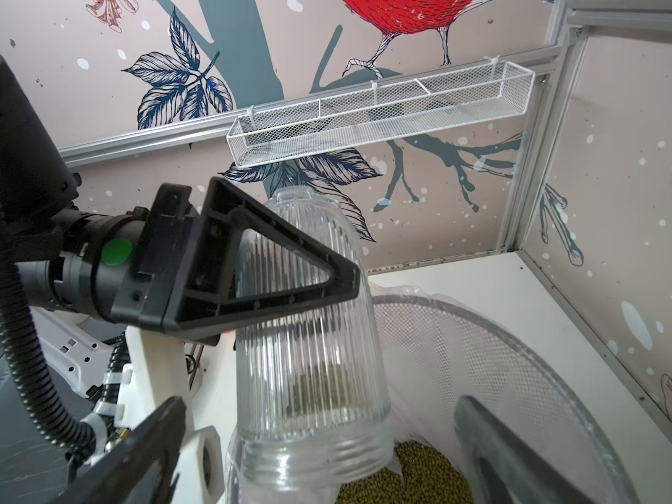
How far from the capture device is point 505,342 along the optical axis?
0.231 m

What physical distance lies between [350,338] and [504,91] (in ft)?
1.625

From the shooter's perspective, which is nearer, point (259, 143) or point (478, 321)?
point (478, 321)

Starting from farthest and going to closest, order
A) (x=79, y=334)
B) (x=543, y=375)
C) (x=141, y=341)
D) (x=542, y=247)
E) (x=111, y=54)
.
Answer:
(x=542, y=247)
(x=111, y=54)
(x=79, y=334)
(x=543, y=375)
(x=141, y=341)

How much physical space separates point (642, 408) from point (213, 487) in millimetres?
568

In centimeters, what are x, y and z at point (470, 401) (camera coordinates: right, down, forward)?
(4.1, 4.3, 9.1)

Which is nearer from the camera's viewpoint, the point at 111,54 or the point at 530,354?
the point at 530,354

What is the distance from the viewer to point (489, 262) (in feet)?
2.142

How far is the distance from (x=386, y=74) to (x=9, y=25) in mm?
601

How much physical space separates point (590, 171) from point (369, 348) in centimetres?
56.3

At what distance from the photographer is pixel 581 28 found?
1.450ft

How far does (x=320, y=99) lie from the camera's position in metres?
0.467

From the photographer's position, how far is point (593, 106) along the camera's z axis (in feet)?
1.538

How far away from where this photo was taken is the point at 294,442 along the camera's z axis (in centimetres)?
12.0

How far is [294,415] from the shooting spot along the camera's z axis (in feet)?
0.402

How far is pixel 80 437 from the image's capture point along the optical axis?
4.79 inches

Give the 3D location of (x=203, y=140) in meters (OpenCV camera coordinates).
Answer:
(-0.256, -0.201, 0.528)

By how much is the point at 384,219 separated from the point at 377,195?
0.213 feet

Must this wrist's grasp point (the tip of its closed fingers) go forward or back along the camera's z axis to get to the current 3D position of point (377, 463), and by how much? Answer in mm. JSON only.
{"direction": "forward", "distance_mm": 29}

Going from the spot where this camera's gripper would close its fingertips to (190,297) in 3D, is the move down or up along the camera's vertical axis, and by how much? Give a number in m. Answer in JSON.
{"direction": "up", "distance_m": 0.033}

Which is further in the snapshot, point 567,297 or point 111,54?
point 567,297

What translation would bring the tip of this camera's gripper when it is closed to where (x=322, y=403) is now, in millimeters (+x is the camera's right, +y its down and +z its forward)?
(-1, 12, 29)

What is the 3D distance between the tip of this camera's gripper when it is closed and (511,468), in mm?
53

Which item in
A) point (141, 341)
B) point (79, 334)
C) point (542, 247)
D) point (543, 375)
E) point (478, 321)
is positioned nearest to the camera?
point (141, 341)

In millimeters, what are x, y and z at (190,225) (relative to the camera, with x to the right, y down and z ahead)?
(-65, -11, 121)

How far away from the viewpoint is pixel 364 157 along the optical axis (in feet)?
1.895

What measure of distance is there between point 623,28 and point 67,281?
2.165 feet
